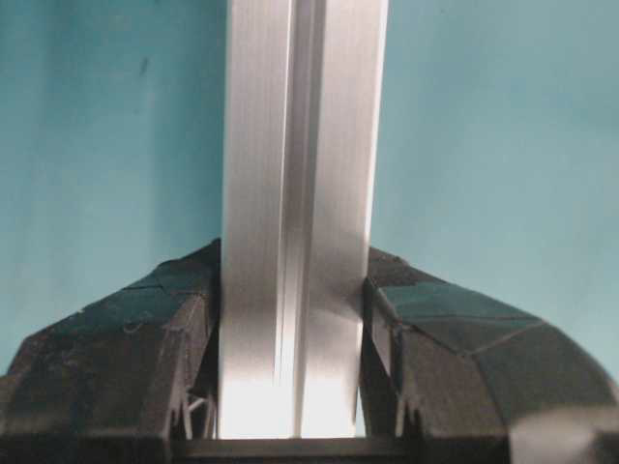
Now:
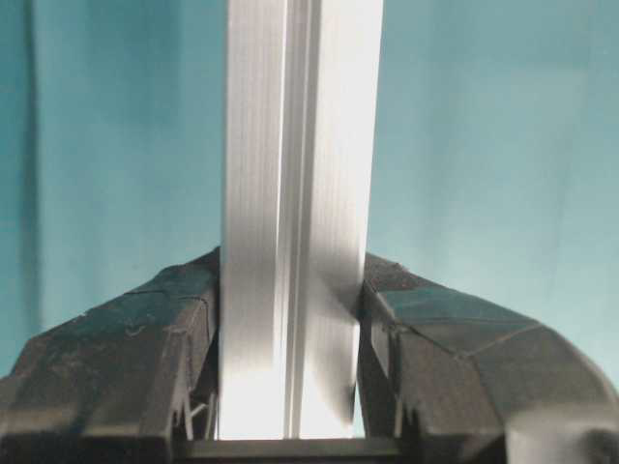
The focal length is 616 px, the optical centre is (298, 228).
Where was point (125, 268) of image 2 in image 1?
out of view
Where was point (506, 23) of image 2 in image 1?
out of view
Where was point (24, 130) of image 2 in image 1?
out of view
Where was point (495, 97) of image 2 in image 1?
[518, 68]
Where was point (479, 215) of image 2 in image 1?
[451, 250]
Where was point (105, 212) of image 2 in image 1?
out of view
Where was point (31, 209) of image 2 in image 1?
out of view
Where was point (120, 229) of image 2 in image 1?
out of view
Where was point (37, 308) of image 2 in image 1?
out of view
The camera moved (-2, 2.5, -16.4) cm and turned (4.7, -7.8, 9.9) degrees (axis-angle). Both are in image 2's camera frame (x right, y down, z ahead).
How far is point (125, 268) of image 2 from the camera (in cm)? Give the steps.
In image 1: out of view, so can't triangulate
Depth ≈ 41.8 cm
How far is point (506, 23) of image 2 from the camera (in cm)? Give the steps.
In image 1: out of view, so can't triangulate
Depth ≈ 38.8 cm
